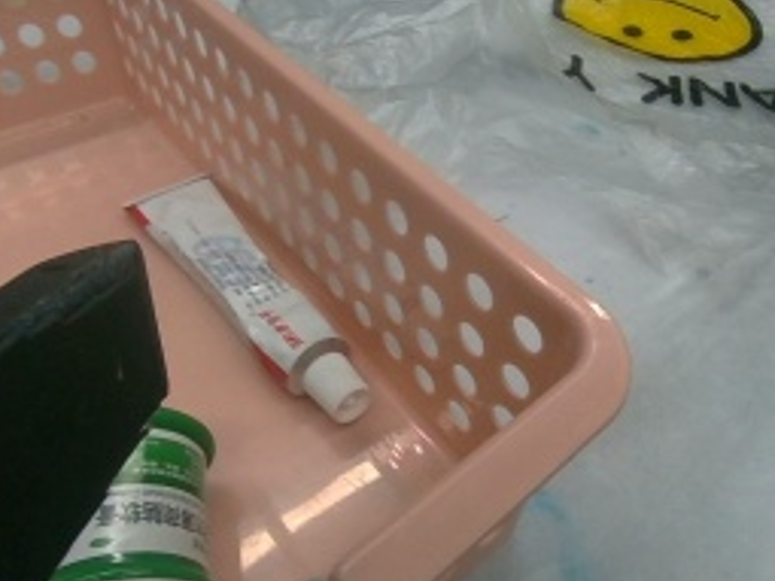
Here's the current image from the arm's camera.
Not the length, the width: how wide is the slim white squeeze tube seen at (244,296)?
The slim white squeeze tube seen at (244,296): about 2.1 cm.
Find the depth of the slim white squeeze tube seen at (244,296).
The slim white squeeze tube seen at (244,296) sits about 20.7 cm away.
